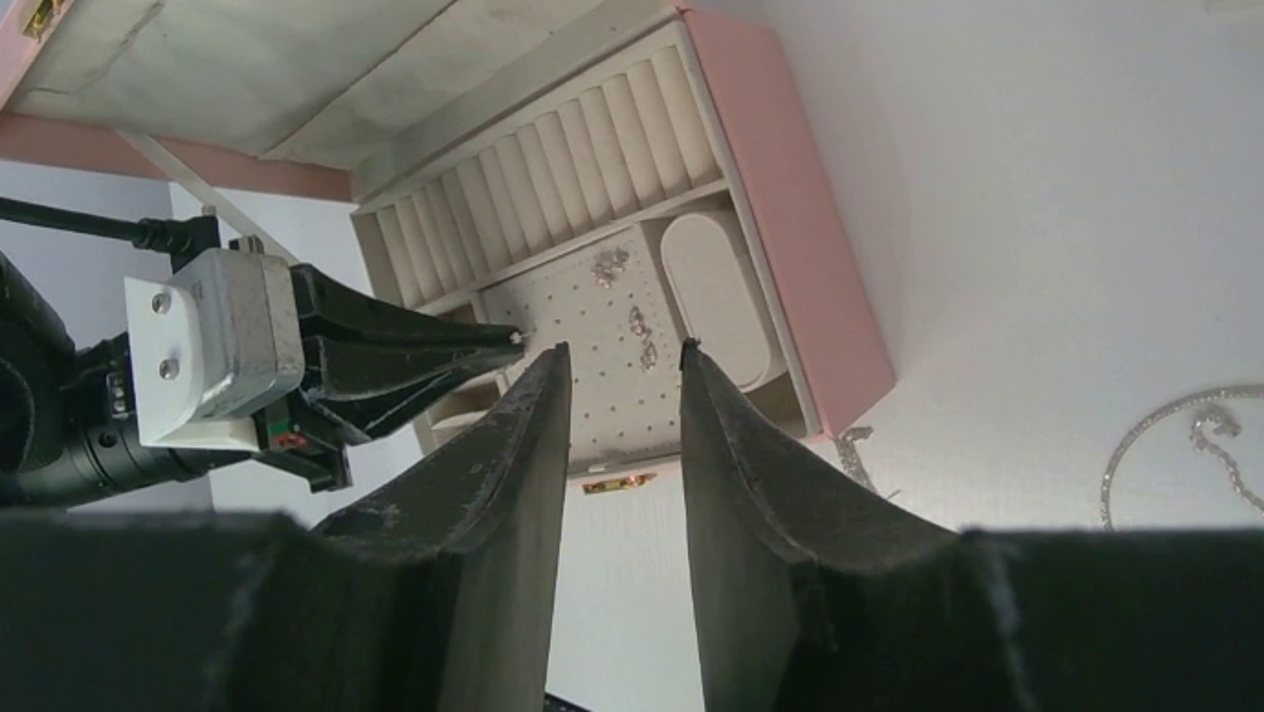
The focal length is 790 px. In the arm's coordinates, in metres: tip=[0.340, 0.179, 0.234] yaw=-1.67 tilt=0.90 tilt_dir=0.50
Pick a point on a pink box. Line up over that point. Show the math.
Pink box: pixel (369, 13)
Where the gripper would land: (942, 228)
Gap right in the image ≈ -0.174 m
Gap up in the image ≈ 0.084 m
Image right, in the arm's axes = (cos(yaw), sin(yaw)) = (cos(-1.67), sin(-1.67)) = (-0.099, -0.995)
Image up, in the arm's axes = (-sin(yaw), cos(yaw)) = (0.995, -0.099)
Move = gap right × image right + gap up × image up = -0.174 × (-0.099, -0.995) + 0.084 × (0.995, -0.099) = (0.101, 0.165) m
Goal = tip + move = (0.340, 0.179) + (0.101, 0.165) = (0.441, 0.344) m
Length of the move = √(0.101² + 0.165²) = 0.193 m
Already lined up (within 0.02 m)? 0.193 ≥ 0.02, so no
